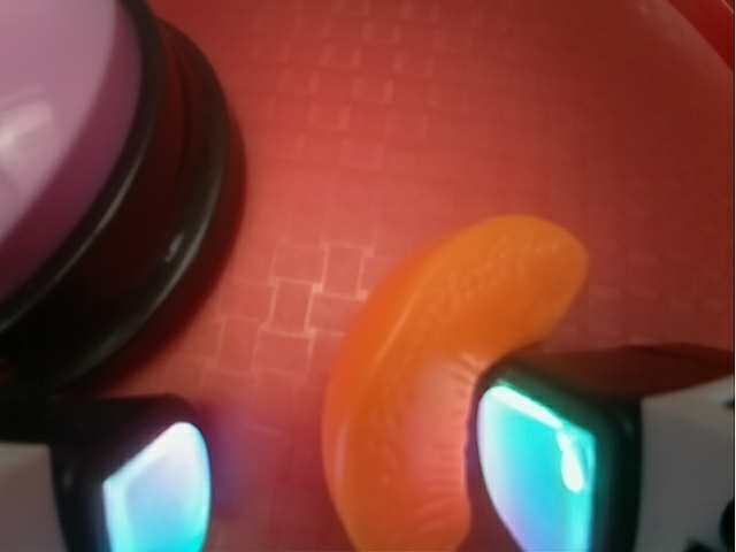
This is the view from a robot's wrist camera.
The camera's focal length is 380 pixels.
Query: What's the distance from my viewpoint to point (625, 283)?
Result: Roughly 7.3 centimetres.
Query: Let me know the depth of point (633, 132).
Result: Roughly 8.2 centimetres.
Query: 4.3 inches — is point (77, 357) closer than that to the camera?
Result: Yes
